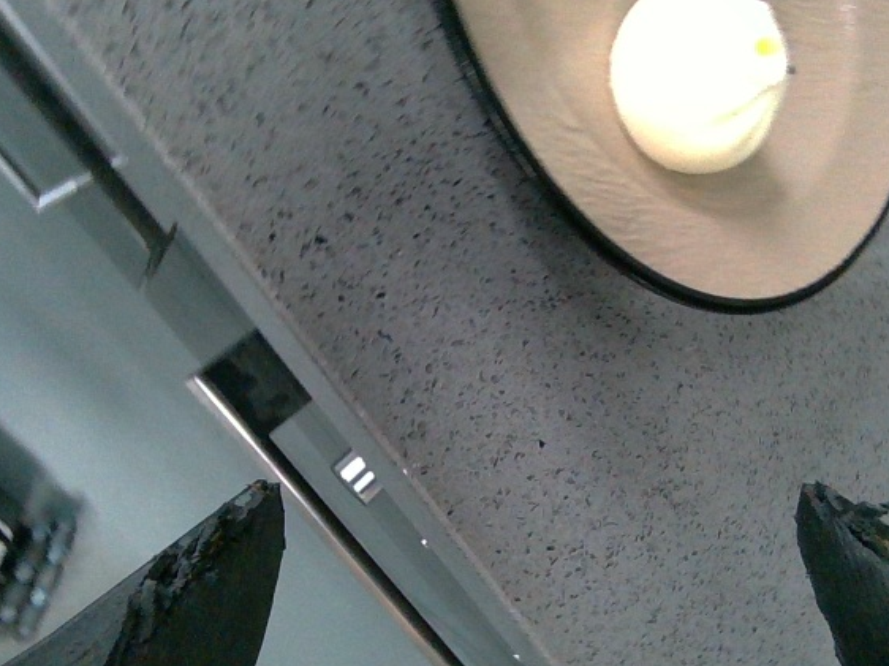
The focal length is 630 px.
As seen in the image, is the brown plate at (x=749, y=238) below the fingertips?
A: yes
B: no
B
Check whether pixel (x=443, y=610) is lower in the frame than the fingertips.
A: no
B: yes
B
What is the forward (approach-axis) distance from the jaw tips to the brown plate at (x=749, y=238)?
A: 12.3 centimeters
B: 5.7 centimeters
A
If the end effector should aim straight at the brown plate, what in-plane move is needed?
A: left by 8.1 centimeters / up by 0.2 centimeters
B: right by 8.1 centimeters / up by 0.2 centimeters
B
